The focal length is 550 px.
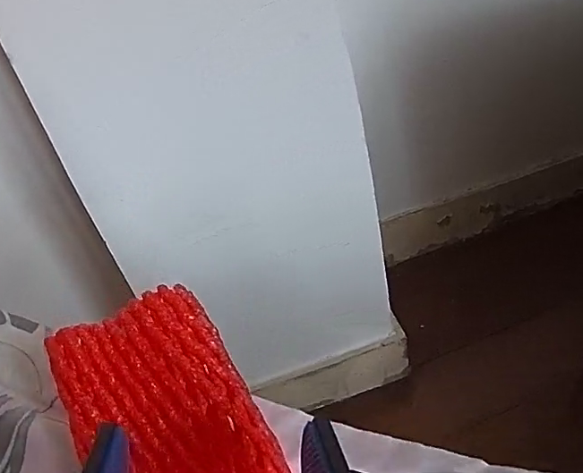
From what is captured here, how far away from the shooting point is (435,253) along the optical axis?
3.053 ft

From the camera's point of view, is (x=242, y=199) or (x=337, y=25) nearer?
(x=337, y=25)

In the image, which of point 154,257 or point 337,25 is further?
point 154,257

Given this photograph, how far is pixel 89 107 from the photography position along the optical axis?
1.437ft

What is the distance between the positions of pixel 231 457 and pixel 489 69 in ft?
2.580

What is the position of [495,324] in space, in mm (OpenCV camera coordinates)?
(313, 125, 793)

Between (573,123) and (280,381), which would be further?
(573,123)

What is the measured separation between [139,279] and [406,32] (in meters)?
0.487

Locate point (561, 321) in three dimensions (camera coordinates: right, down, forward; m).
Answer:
(0.419, 0.119, 0.771)

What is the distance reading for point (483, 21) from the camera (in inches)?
29.03

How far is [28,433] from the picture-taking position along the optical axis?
0.620ft

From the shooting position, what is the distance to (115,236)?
0.518 metres

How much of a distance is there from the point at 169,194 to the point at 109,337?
0.351 metres

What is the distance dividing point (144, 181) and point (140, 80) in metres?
0.099

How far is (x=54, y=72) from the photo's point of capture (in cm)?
41.2

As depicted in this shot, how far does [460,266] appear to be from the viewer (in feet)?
2.942

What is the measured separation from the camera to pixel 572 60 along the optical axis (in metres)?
0.814

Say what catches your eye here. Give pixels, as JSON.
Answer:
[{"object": "red net", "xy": [184, 448]}]
